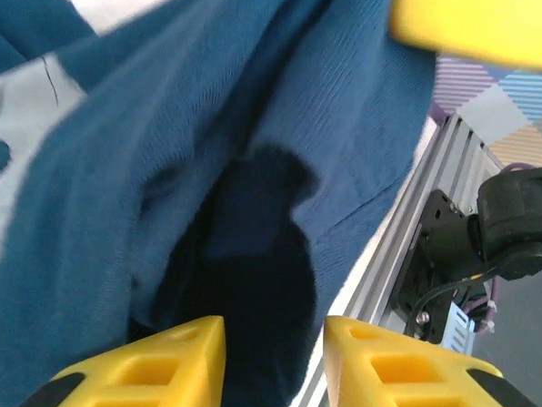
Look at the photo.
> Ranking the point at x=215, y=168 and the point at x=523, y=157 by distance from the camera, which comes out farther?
The point at x=523, y=157
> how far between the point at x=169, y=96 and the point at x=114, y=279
0.038 m
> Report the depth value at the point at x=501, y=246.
0.315 m
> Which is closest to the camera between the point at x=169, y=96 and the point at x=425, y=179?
The point at x=169, y=96
